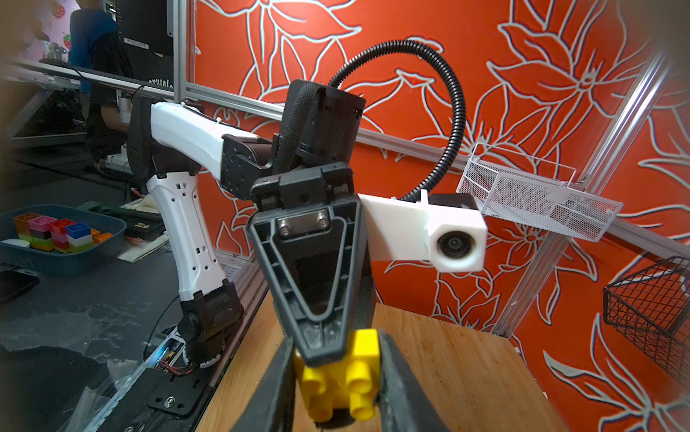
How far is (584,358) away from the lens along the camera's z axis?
1.786 feet

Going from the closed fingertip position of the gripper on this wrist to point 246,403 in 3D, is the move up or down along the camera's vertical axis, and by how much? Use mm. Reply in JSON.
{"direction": "down", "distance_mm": 253}

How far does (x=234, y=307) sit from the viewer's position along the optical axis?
0.417 m

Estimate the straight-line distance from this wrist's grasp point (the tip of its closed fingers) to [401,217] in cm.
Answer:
9.5

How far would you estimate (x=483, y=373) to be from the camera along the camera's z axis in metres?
0.588

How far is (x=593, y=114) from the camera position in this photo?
0.573 meters

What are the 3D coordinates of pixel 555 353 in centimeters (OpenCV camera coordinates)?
(55.2, 33.8, 61.1)

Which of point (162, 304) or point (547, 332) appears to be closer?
point (162, 304)

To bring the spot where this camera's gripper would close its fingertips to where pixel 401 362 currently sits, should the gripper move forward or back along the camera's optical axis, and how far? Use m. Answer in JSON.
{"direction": "back", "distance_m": 0.018}

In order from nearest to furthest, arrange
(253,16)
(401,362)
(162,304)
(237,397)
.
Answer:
(401,362) < (237,397) < (162,304) < (253,16)

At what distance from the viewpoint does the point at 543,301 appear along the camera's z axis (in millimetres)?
675

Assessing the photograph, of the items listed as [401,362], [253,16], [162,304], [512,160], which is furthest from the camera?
[512,160]

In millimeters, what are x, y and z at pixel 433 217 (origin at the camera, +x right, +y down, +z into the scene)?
(65, 4, 163)

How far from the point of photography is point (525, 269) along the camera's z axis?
2.353 feet

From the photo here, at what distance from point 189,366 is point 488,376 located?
2.166 feet

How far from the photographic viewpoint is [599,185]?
0.587m

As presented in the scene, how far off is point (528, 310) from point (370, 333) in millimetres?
870

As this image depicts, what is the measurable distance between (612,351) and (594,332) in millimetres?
44

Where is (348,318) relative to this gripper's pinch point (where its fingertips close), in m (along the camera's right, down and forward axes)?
(0.004, -0.010, 0.003)

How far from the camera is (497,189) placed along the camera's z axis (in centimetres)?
49.4

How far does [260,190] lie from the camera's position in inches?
6.36

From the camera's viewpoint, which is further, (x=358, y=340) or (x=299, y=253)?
(x=299, y=253)

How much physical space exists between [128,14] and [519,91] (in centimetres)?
100.5

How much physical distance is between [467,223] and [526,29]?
62.7 cm

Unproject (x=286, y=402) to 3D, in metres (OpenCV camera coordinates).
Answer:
(-0.016, 0.055, 0.074)

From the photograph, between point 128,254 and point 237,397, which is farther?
point 128,254

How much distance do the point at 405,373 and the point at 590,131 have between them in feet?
2.676
